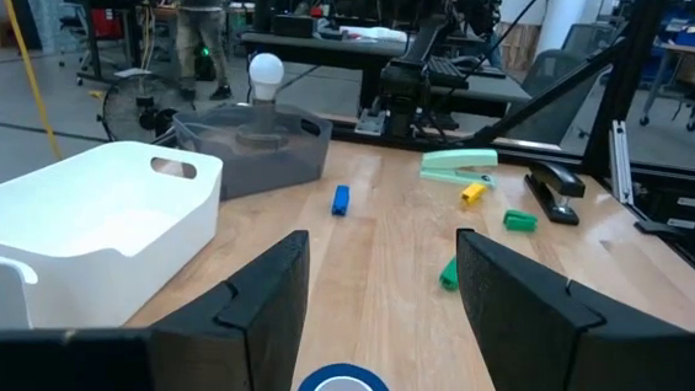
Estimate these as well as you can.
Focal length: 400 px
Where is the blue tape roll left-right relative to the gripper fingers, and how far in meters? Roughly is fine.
Left: 0.01 meters
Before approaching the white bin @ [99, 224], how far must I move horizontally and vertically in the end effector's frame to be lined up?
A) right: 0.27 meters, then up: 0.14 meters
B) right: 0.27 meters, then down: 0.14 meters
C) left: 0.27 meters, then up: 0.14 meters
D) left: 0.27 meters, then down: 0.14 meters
D
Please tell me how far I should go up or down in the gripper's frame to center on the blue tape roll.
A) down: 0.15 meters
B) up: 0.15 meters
A
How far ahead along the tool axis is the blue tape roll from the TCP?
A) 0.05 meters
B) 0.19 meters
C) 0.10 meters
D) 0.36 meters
C
